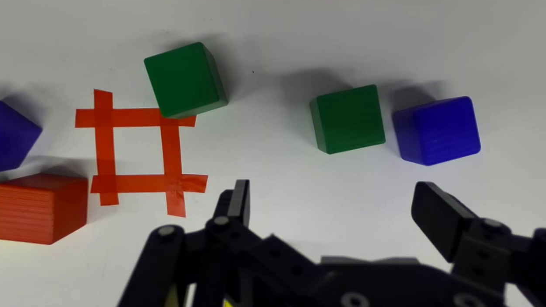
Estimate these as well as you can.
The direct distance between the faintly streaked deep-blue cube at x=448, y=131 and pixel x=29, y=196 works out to 35.3 cm.
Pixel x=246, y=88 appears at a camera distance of 29.2 cm.
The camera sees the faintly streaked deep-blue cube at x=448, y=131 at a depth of 24.7 cm.
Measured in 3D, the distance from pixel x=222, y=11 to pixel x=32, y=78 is 19.6 cm.
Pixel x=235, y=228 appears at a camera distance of 11.1 cm.
